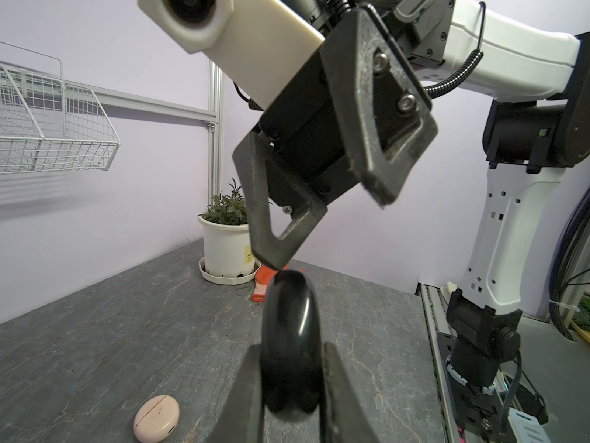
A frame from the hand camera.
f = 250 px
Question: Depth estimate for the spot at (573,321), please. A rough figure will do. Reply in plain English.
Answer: Along the camera's viewing axis, the spot at (573,321) is 62 centimeters out.

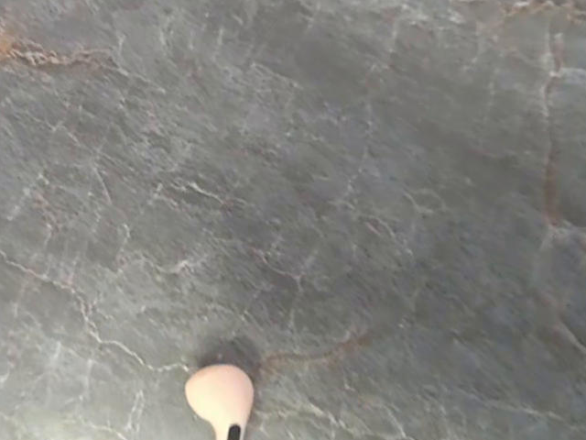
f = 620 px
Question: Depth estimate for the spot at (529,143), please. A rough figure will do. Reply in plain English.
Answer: Along the camera's viewing axis, the spot at (529,143) is 17 centimeters out.

